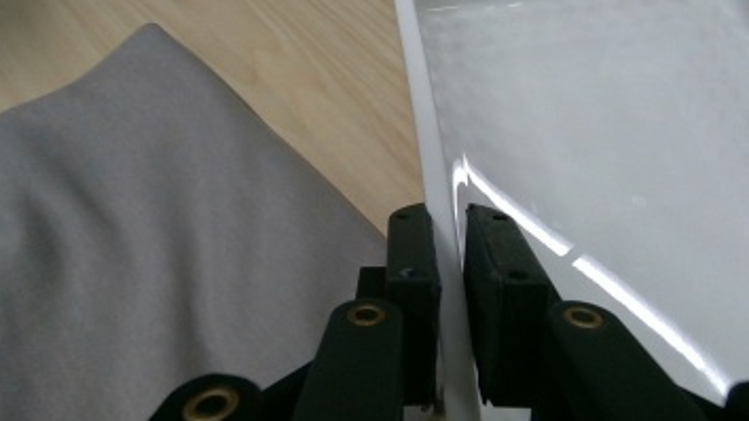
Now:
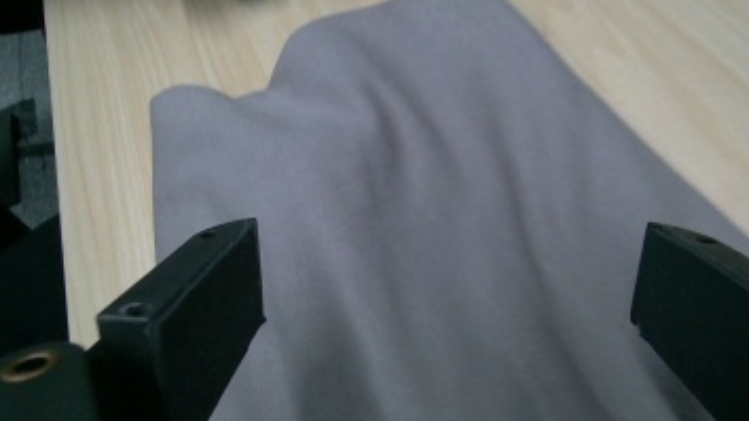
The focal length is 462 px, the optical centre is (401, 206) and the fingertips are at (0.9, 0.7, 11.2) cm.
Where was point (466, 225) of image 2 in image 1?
[126, 326]
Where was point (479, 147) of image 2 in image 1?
[156, 231]
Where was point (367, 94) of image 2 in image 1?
[20, 207]
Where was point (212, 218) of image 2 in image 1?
out of view
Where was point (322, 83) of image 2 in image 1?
out of view
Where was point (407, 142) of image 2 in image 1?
[71, 249]
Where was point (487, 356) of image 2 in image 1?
out of view
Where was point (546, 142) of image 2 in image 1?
[222, 212]
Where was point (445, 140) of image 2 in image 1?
[119, 233]
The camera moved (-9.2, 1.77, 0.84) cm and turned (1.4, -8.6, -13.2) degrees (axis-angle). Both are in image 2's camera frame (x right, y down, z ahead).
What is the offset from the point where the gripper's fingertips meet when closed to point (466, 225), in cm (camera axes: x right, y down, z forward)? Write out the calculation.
Same point in image 1: (126, 326)
Lens distortion: small
Corrected for the turn = (126, 326) rotated by (-1.4, 8.6, 13.2) degrees = (192, 275)
Disparity in x = 192 - 466 = -274 px
Pixels from centre = 192 - 401 = -209 px
Depth = (focal length * move right - pixels from centre * move ahead) / disparity = (462 * (-9.2) - (-209) * 0.84) / (-274) = (-4250.4 - (-175.56)) / (-274) = -4074.84 / (-274) = 14.9 cm
Right of the camera = (x - centre x) * depth / focal length = (466 - 401) * 14.9 / 462 = 2.1 cm
Down from the camera = (y - centre y) * depth / focal length = (225 - 206) * 14.9 / 462 = 0.6 cm
Offset = (right, down, depth) - fingertips = (2.1, 0.6, 14.9) - (0.9, 0.7, 11.2) = (1.2, -0.1, 3.7) cm
Is that point where the fingertips would close? no
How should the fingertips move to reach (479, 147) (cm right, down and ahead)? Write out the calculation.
Same point in image 1: (156, 231)
Lens distortion: small
Corrected for the turn = (156, 231) rotated by (-1.4, 8.6, 13.2) degrees = (238, 195)
Disparity in x = 238 - 479 = -241 px
Pixels from centre = 238 - 401 = -163 px
Depth = (focal length * move right - pixels from centre * move ahead) / disparity = (462 * (-9.2) - (-163) * 0.84) / (-241) = (-4250.4 - (-136.92)) / (-241) = -4113.48 / (-241) = 17.1 cm
Right of the camera = (x - centre x) * depth / focal length = (479 - 401) * 17.1 / 462 = 2.9 cm
Down from the camera = (y - centre y) * depth / focal length = (147 - 206) * 17.1 / 462 = -2.2 cm
Offset = (right, down, depth) - fingertips = (2.9, -2.2, 17.1) - (0.9, 0.7, 11.2) = (2.0, -2.9, 5.9) cm
Is that point where the fingertips would close? no
